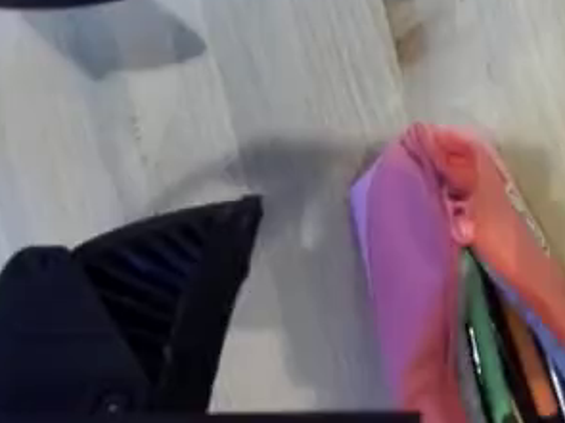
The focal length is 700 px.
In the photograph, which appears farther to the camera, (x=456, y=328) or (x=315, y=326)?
(x=315, y=326)

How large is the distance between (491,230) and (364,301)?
0.375 ft

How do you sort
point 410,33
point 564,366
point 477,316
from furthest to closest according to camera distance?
point 410,33 → point 477,316 → point 564,366

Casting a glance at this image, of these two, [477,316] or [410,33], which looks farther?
[410,33]

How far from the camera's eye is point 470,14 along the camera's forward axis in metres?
0.358

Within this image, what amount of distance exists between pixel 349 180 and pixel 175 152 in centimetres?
9.0

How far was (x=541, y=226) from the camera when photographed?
0.366 meters

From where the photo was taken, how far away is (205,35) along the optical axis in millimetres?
368

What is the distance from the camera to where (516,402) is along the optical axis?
13.16 inches

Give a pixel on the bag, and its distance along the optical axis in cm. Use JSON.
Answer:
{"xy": [451, 295], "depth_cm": 28.7}

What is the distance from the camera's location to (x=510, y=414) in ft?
1.089

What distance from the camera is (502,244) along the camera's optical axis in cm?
27.8

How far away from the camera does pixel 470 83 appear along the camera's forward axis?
14.22 inches

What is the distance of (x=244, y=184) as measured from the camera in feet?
1.229

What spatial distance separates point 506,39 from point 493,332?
0.155 m

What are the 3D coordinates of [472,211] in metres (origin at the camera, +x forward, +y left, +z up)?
(0.279, -0.077, 0.000)

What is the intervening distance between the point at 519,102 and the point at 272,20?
138mm

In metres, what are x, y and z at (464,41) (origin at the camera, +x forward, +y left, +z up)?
(0.359, -0.096, 0.091)
